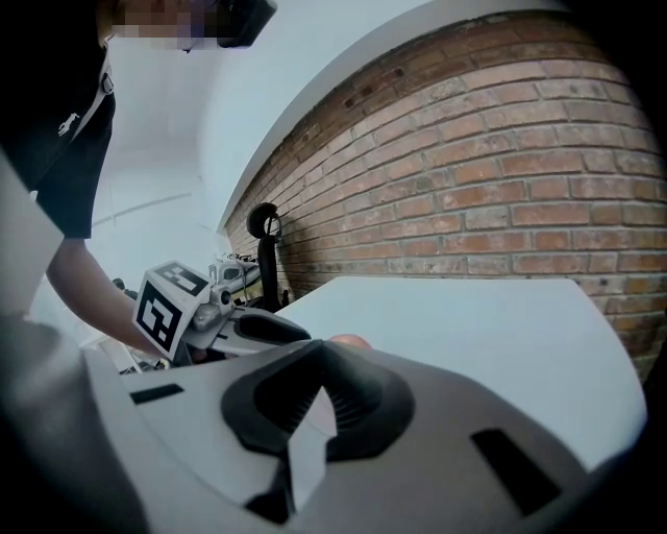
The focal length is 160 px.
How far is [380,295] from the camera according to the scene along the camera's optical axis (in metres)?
0.432

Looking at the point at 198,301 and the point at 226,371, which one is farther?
the point at 198,301

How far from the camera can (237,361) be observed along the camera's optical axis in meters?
0.069

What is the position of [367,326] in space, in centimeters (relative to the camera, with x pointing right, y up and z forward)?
(7.6, -13.0, 32.1)

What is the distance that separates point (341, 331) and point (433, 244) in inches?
13.27

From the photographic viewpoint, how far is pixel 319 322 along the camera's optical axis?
0.386 meters

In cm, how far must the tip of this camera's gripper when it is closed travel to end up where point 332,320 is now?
28.7

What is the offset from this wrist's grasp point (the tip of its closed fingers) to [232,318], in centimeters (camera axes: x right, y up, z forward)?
(-11.7, -1.3, 6.8)

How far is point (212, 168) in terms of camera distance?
118.0 cm

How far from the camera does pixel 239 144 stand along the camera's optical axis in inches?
26.66

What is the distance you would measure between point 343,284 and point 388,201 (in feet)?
1.074

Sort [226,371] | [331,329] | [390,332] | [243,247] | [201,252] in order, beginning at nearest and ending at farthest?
[226,371] < [390,332] < [331,329] < [243,247] < [201,252]

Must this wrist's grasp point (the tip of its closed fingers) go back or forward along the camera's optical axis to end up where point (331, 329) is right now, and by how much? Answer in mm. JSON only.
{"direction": "forward", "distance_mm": 242}

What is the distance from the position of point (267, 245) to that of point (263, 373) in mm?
587

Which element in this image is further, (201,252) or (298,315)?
(201,252)

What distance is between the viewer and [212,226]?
1.859 m

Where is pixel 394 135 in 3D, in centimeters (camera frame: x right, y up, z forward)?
(17.5, 36.7, 35.0)

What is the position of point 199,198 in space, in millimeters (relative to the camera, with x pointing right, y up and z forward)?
(-1862, 951, 1739)

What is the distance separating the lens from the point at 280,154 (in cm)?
68.4

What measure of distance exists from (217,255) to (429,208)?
7.936 feet

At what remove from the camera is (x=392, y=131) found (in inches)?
13.77

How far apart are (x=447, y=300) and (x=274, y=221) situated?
2.751 ft

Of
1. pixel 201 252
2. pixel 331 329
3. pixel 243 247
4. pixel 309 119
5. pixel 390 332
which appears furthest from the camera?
pixel 201 252

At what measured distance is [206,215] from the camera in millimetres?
1822

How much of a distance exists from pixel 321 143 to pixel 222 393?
70.0 cm

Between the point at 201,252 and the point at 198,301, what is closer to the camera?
the point at 198,301

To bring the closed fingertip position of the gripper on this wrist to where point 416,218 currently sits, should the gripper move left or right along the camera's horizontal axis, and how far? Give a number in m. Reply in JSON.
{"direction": "right", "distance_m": 0.244}
